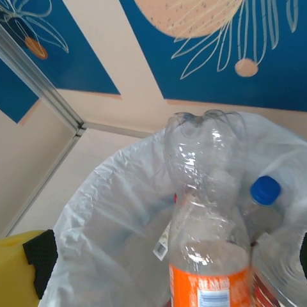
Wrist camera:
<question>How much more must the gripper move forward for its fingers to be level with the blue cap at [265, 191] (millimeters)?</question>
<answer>175 mm.</answer>
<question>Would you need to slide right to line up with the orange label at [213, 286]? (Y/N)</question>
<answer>Y.</answer>
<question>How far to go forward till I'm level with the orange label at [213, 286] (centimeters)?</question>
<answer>5.5 cm.</answer>
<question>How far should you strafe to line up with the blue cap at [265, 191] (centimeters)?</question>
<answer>Right 10.3 cm.</answer>
